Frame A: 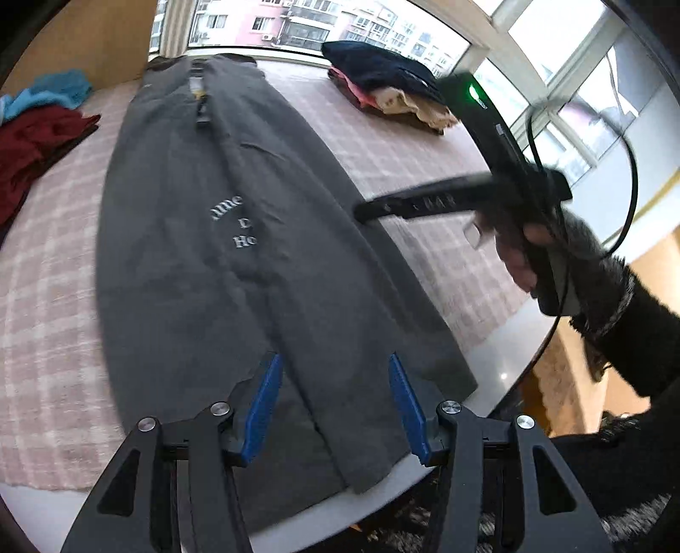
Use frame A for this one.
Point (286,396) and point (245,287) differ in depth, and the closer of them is point (286,396).
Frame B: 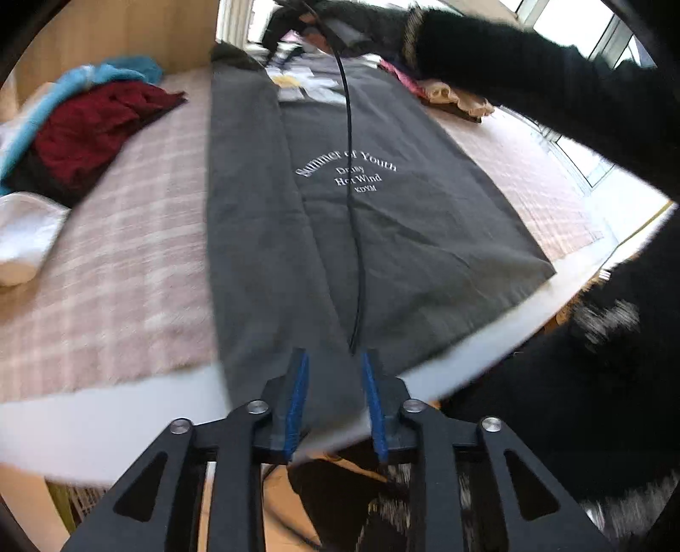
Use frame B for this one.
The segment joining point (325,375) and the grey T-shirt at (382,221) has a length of 5.8 in.
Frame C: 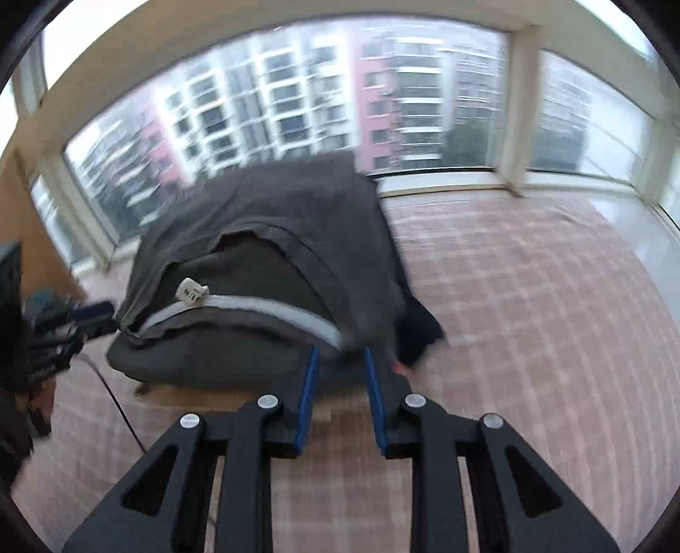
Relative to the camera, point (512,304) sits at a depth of 10.7 in.
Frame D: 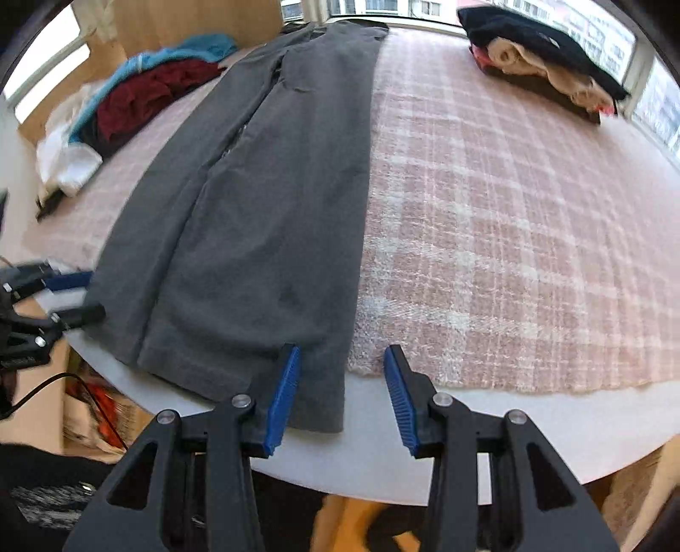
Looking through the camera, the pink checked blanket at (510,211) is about 6.1 in away.
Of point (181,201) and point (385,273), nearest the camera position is point (385,273).
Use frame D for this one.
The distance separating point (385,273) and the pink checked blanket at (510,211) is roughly 4.3 in.
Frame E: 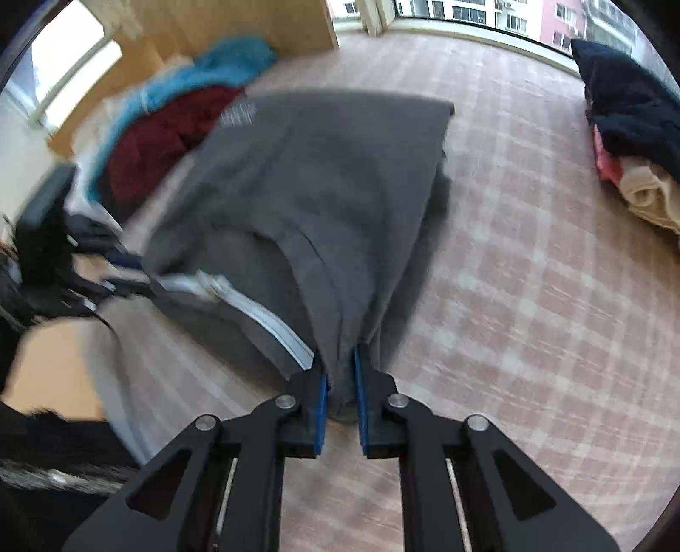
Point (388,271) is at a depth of 5.1 in.
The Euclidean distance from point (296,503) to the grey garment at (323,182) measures 8.6 in.
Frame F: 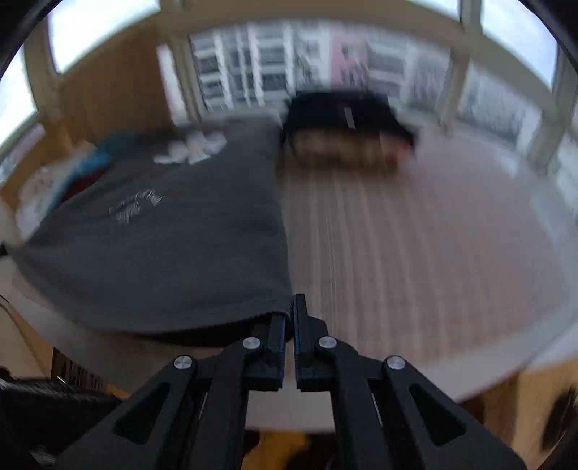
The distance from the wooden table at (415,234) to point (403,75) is 24.8 in.
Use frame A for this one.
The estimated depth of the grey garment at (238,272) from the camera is 6.1 in.
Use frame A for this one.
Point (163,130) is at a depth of 7.1 in.
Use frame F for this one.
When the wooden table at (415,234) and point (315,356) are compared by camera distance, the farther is the wooden table at (415,234).
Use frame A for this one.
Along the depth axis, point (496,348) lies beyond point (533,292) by 2.5 in.
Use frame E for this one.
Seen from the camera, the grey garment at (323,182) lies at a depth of 5.9 in.
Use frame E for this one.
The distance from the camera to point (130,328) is 9.4 in.
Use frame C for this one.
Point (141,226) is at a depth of 20.2 in.
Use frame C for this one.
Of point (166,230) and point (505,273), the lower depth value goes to point (166,230).
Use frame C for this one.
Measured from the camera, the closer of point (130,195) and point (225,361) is point (225,361).
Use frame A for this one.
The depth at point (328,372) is 5.6 in.
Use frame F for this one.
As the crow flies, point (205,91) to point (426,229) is 30.7 in.
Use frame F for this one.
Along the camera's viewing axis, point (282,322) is 3.7 in out.
